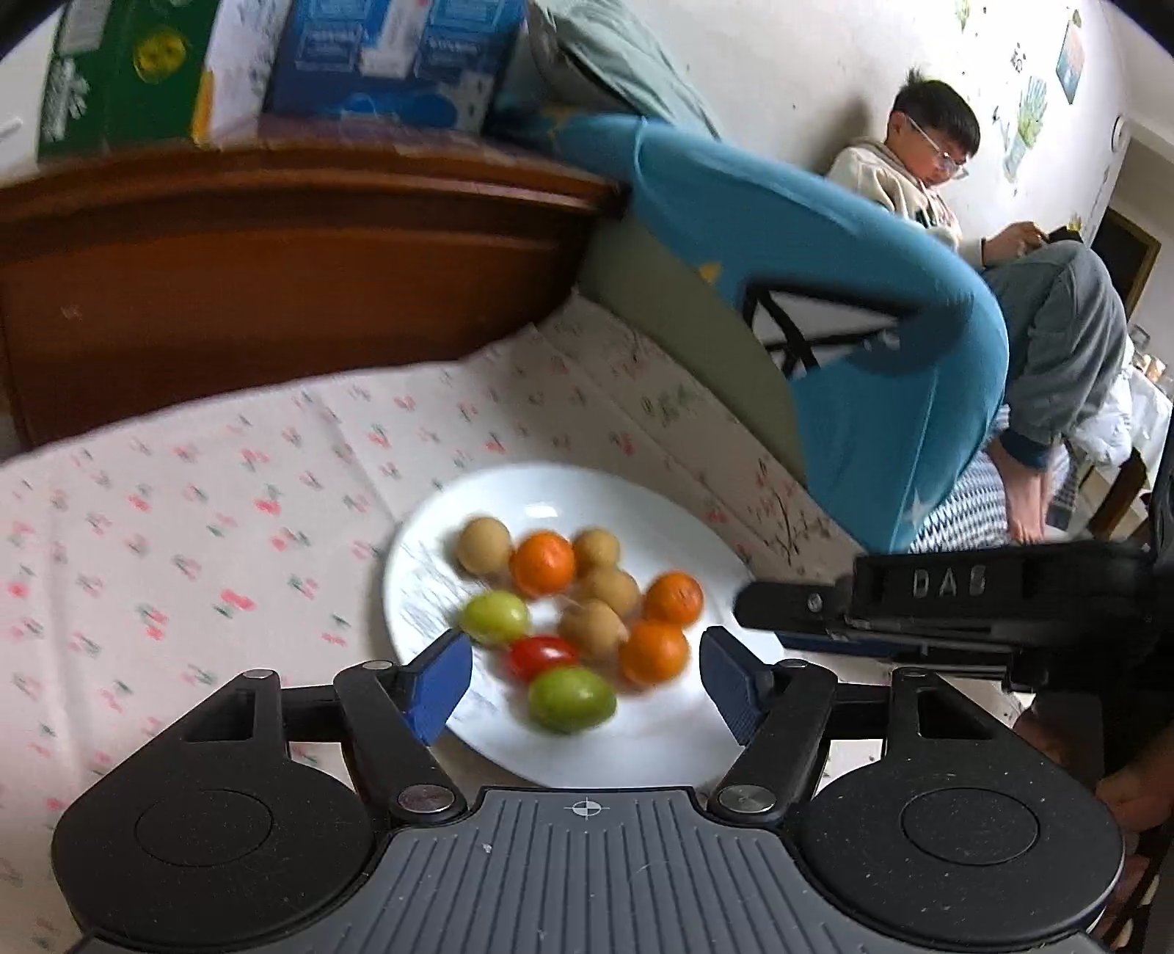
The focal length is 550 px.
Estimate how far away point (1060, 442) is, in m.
0.624
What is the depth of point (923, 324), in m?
0.221
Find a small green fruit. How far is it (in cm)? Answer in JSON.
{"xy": [494, 617], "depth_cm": 22.8}
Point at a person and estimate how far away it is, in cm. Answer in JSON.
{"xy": [931, 184], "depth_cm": 79.0}
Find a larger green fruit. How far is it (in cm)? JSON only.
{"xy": [571, 699], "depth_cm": 20.4}
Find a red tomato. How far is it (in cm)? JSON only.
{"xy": [542, 655], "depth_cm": 22.2}
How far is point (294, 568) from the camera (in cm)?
23.2
